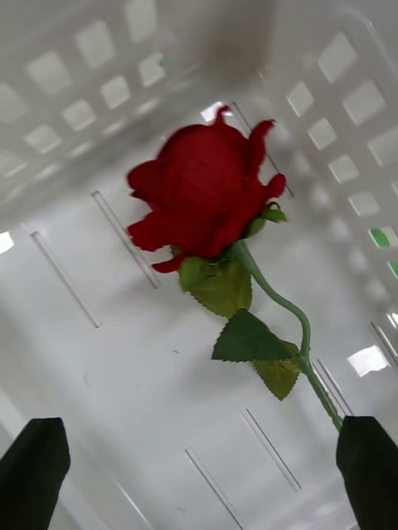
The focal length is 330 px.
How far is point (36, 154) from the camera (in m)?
0.19
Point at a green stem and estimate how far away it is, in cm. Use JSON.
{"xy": [240, 249], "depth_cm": 20.2}
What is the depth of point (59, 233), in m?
0.21
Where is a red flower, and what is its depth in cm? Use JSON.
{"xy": [199, 190], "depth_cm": 14.5}
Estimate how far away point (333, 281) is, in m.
0.22
